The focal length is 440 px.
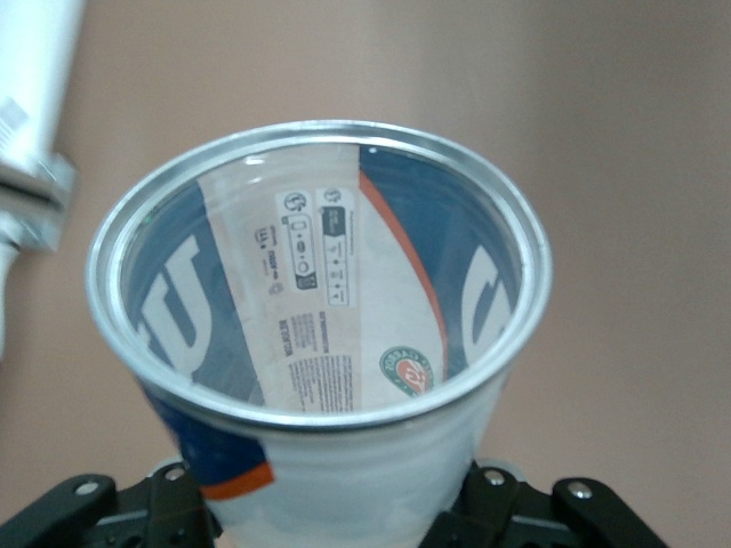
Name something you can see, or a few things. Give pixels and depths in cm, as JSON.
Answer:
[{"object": "can", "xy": [332, 378], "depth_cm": 18.0}]

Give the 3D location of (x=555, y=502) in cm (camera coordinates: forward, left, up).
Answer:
(10.5, -4.5, -5.4)

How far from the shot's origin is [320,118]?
1.226 ft

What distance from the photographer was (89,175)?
40.3 cm

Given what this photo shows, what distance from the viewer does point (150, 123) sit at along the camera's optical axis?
1.315 ft

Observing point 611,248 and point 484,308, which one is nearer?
point 484,308

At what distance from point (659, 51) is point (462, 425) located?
382 mm

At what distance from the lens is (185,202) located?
0.393 feet

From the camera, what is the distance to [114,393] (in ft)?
1.218

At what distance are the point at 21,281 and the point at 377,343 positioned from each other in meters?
0.395

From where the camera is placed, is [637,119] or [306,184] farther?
[637,119]

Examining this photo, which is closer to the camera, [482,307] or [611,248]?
[482,307]

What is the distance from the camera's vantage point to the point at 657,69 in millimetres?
334

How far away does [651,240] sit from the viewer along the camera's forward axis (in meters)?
0.319

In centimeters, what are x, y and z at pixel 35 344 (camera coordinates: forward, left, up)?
(38.9, 29.6, -5.8)

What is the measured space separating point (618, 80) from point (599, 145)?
5.4 cm

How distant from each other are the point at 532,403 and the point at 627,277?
0.114 metres

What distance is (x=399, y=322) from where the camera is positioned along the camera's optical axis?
6.36 inches
